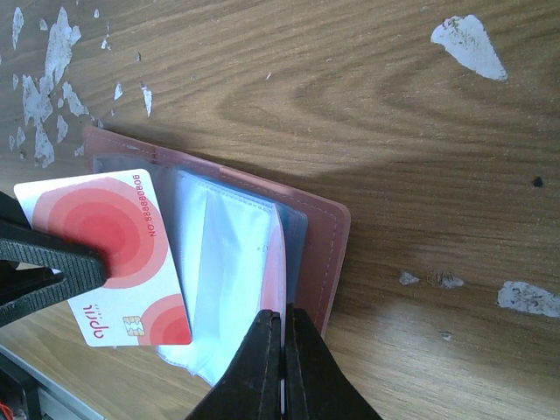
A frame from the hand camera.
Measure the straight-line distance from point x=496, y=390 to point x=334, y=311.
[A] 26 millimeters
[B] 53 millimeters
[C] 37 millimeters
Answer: B
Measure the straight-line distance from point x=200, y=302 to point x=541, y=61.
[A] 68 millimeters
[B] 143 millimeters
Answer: B
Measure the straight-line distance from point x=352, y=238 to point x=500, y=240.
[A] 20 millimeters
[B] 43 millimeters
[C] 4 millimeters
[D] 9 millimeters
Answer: B
